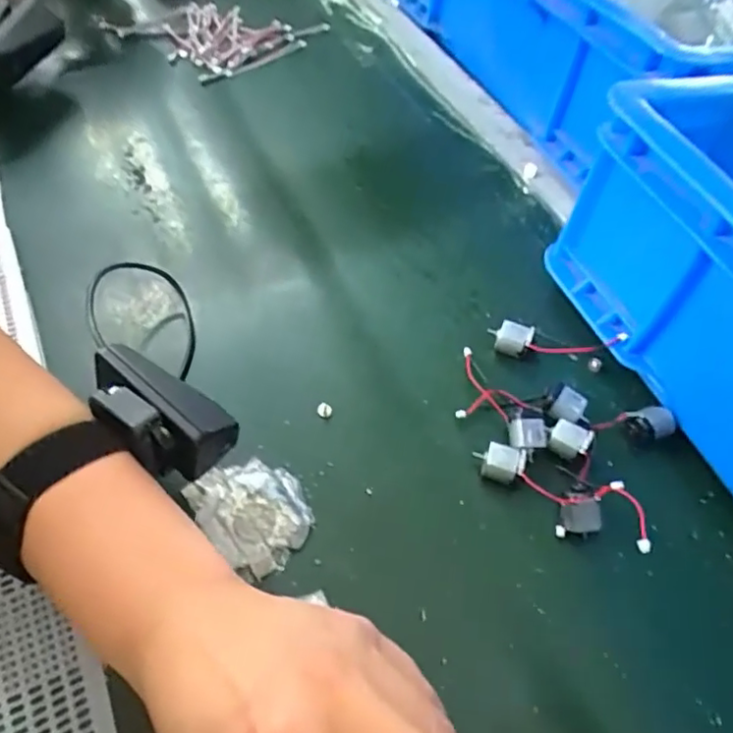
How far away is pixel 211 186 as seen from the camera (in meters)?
0.60

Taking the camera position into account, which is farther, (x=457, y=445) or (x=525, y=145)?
(x=525, y=145)

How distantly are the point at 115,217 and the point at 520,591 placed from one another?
0.36 meters

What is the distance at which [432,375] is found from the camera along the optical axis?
0.37 m

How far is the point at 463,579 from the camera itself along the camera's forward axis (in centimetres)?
30.3

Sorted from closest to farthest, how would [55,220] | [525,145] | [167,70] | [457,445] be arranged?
[457,445] → [55,220] → [525,145] → [167,70]

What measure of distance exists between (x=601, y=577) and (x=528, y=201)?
10.92 inches

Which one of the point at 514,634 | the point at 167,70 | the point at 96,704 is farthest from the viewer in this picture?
the point at 167,70

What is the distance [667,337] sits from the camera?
0.34 metres

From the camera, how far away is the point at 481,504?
326 mm

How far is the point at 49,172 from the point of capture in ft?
1.51

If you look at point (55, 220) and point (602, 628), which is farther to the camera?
point (55, 220)

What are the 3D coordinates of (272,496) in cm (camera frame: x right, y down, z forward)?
(-4.9, 6.8, 32.0)

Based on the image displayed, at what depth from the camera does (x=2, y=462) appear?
0.801 ft

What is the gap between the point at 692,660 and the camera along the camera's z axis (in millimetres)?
292

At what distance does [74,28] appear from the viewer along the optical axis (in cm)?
59.9

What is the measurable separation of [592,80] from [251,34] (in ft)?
1.14

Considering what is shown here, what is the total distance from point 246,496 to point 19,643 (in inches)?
4.59

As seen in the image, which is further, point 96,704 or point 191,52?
point 191,52

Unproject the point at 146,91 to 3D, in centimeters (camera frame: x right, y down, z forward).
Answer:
(-21.2, -26.5, 59.4)

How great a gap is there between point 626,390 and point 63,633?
0.32m

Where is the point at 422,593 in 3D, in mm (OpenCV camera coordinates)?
(27, 111, 299)

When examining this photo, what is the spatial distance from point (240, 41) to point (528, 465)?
0.52 meters
